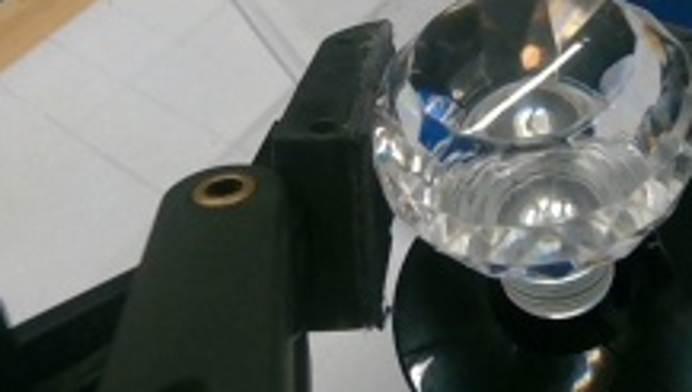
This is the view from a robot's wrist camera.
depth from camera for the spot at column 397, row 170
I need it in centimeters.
The spot at column 397, row 170 sits about 8.9 cm away.

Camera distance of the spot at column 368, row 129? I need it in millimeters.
I'd estimate 90 mm.

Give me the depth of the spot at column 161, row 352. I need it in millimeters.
Roughly 62 mm from the viewpoint.

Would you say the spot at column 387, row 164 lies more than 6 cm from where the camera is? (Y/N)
Y.

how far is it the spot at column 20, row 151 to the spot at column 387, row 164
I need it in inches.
About 10.3 in.

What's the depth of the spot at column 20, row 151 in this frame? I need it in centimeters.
I'd estimate 31.1 cm.

